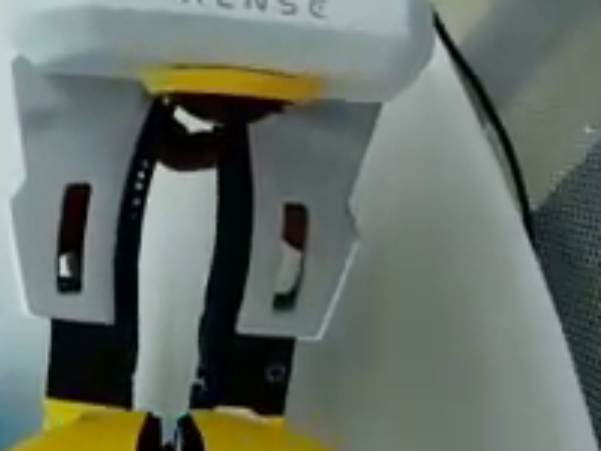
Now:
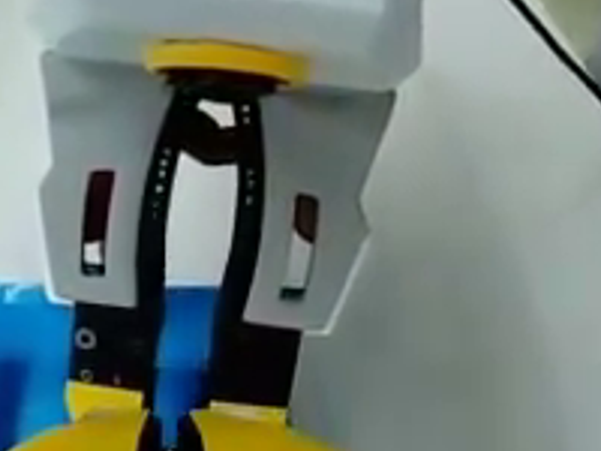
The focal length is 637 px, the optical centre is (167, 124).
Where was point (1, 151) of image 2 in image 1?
out of view
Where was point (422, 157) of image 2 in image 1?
hidden
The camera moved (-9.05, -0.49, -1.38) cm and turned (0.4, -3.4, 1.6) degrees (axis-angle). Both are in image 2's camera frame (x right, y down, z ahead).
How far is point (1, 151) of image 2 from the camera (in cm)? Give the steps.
In image 1: out of view, so can't triangulate
Estimated depth ≈ 32.8 cm
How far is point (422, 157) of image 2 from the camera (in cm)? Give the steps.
In image 1: hidden, so can't triangulate
Estimated depth ≈ 31.5 cm
